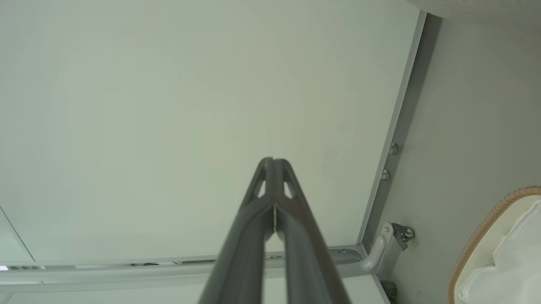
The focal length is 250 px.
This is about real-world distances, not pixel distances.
The distance of the spot at <197, 146> from the spot at <161, 84> is about 0.185 m.
Seen from the camera, the spot at <161, 84> lies at a depth of 0.598 m.
As the crow flies, the spot at <241, 138> to the spot at <101, 179> is 0.413 m.
A straight line from the spot at <365, 250> to the spot at <487, 50> would be 0.742 m long.
As for the spot at <487, 50> and the spot at <241, 138>, the farther away is the spot at <241, 138>.
Between the spot at <197, 146> and the spot at <365, 250>, the one more in the foreground is the spot at <197, 146>.
The distance between the lens and the spot at <101, 179> is 0.698 m.
